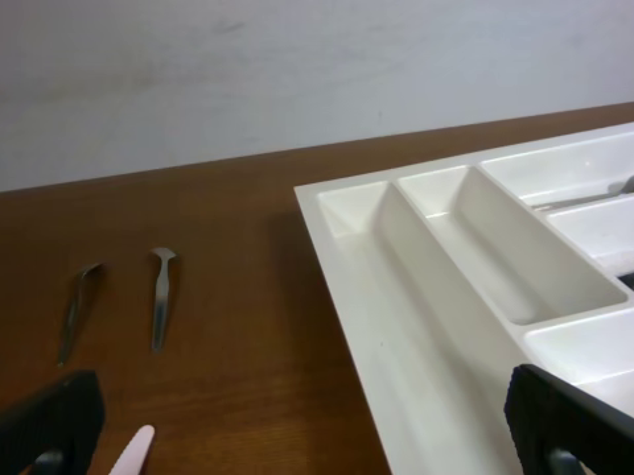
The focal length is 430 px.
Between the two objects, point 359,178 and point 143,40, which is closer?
point 359,178

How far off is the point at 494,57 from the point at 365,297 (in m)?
0.41

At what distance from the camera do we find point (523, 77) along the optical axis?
1.940 ft

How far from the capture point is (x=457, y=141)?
575 mm

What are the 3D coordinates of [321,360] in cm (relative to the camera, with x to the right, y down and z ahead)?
(0.3, 8.7, 30.2)

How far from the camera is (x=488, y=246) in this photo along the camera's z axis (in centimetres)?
39.3

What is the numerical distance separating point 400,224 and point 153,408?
242 mm

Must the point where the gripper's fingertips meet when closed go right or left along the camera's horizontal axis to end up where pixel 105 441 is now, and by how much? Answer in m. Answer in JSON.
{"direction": "left", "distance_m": 0.131}

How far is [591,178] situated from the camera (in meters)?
0.44

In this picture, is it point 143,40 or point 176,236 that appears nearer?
point 176,236

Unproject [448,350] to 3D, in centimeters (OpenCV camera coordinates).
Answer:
(9.2, 7.9, 30.2)

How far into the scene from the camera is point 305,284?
1.216ft

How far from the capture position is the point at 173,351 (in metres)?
0.32

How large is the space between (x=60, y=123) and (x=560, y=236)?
57.9 cm

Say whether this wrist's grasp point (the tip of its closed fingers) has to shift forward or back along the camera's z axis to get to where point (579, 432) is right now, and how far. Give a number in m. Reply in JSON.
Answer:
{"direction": "back", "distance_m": 0.023}

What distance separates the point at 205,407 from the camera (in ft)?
0.92

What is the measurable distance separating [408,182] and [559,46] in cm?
35.3

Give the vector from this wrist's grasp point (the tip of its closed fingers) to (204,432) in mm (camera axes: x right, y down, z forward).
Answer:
(-68, 88, 170)

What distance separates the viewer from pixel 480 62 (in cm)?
57.4

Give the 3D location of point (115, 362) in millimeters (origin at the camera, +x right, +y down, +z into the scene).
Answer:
(-152, 94, 317)

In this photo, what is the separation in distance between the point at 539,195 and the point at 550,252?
0.14m

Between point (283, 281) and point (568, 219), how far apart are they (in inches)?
9.36

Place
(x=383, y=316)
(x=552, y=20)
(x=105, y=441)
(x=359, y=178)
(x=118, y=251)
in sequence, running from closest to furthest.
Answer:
(x=105, y=441) < (x=383, y=316) < (x=359, y=178) < (x=118, y=251) < (x=552, y=20)

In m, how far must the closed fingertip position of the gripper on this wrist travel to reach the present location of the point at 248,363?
0.22

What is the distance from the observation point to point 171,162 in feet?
1.95

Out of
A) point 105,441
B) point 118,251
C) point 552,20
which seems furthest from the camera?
point 552,20

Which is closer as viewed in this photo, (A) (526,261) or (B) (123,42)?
(A) (526,261)
